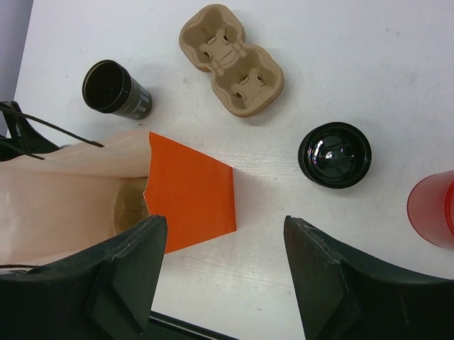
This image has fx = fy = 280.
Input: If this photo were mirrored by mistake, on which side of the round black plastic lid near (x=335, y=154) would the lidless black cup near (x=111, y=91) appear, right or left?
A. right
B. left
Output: A
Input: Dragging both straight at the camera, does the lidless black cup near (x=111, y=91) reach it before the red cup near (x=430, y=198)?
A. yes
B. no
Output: B
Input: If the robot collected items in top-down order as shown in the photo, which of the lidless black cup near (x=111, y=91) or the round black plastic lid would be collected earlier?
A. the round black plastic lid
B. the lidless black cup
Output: B
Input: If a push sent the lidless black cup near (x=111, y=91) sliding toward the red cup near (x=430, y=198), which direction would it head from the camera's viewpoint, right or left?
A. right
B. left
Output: A
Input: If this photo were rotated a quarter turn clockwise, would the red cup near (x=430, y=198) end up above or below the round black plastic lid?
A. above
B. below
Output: B
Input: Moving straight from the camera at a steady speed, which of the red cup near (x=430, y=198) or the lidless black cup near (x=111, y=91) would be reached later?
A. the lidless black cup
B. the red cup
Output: A
